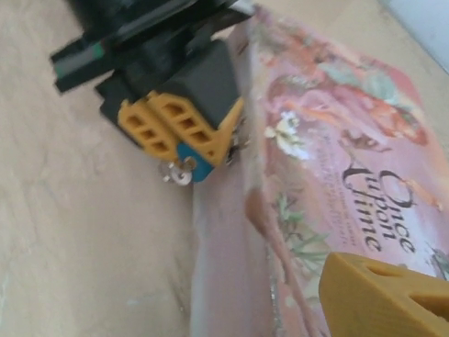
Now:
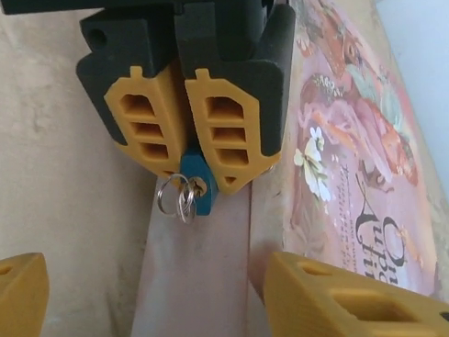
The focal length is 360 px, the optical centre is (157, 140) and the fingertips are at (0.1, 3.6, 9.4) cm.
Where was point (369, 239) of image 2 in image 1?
[361, 186]
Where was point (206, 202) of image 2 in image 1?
[199, 172]
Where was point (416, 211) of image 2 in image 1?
[427, 166]
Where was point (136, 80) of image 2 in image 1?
[127, 107]
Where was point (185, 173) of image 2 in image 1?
[181, 156]
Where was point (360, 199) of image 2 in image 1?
[346, 158]
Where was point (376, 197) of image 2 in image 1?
[367, 156]
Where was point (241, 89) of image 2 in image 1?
[175, 95]
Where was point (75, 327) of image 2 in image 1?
[150, 307]
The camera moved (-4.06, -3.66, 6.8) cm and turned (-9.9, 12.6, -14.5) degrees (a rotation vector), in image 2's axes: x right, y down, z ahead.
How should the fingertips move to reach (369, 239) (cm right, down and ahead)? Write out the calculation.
In image 1: (361, 186)
Lens distortion: small
Without the rotation = (361, 186) rotated by (9.9, -12.6, 14.5) degrees = (257, 158)
Parallax in x = 257 - 369 = -112 px
Pixels from centre = 257 - 157 = 100 px
Depth = (focal length × move right - pixels from centre × move ahead) / parallax = (360 × (-4.06) - 100 × 6.8) / (-112) = (-1461.6 - 680) / (-112) = -2141.6 / (-112) = 19.1 cm
Right of the camera ≈ 11.4 cm
Down from the camera ≈ 5.3 cm
Offset = (right, down, depth) - fingertips = (11.4, 5.3, 19.1) - (0.1, 3.6, 9.4) = (11.3, 1.7, 9.7) cm
Would the fingertips close on that exact spot? no
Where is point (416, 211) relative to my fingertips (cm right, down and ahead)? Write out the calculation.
In image 1: (427, 166)
Lens distortion: small
Without the rotation = (427, 166) rotated by (9.9, -12.6, 14.5) degrees = (312, 154)
Parallax in x = 312 - 416 = -104 px
Pixels from centre = 312 - 157 = 155 px
Depth = (focal length × move right - pixels from centre × move ahead) / parallax = (360 × (-4.06) - 155 × 6.8) / (-104) = (-1461.6 - 1054) / (-104) = -2515.6 / (-104) = 24.2 cm
Right of the camera ≈ 17.7 cm
Down from the camera ≈ 4.8 cm
Offset = (right, down, depth) - fingertips = (17.7, 4.8, 24.2) - (0.1, 3.6, 9.4) = (17.6, 1.2, 14.8) cm
Would the fingertips close on that exact spot? no
